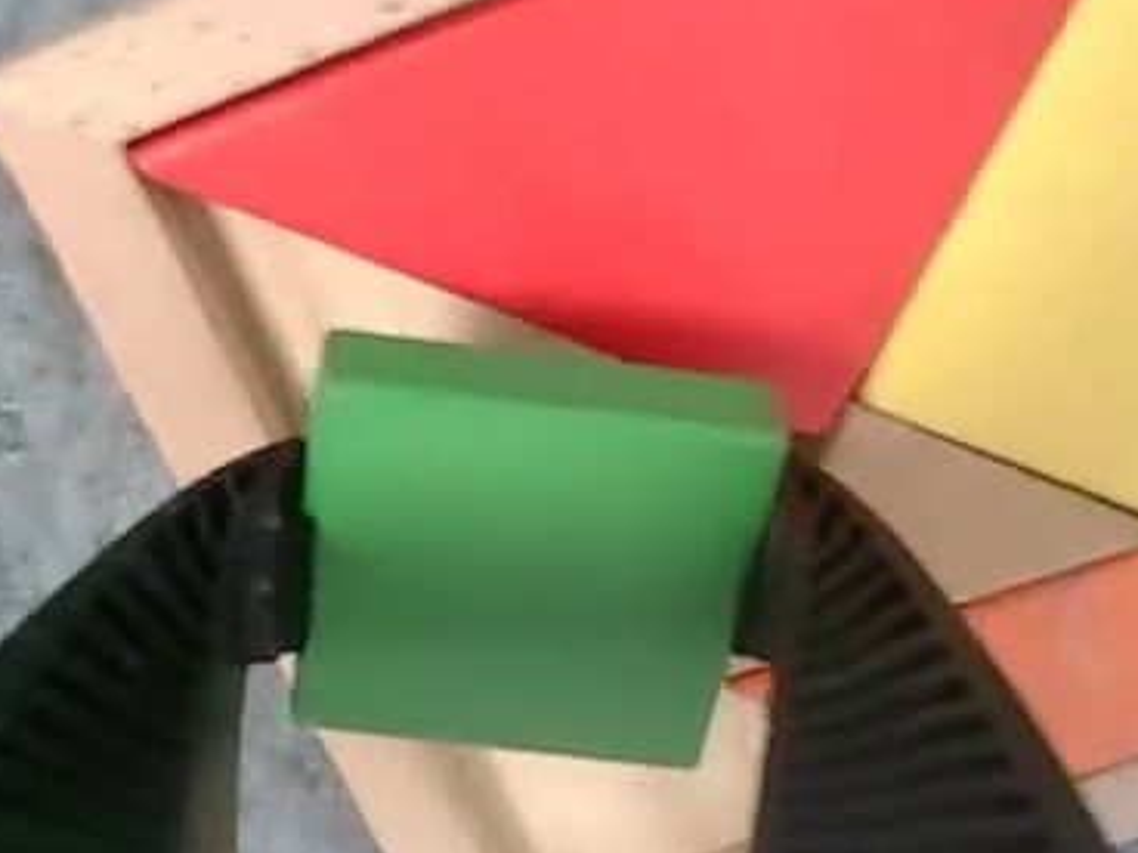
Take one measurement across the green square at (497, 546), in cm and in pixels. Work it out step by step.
Actual size: about 3.7 cm
Endpoints: (309, 525), (755, 575)
Size in pixels = sqrt((755 - 309)^2 + (575 - 525)^2) = 449 px
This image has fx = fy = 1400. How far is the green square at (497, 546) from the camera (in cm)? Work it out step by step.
Depth = focal length * actual size / size in pixels = 1400 * 3.7 / 449 = 11.5 cm
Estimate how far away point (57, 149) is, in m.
0.127
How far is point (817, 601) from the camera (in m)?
0.103
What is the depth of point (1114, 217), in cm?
13.4
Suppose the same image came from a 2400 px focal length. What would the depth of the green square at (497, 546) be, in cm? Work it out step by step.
Depth = focal length * actual size / size in pixels = 2400 * 3.7 / 449 = 19.8 cm
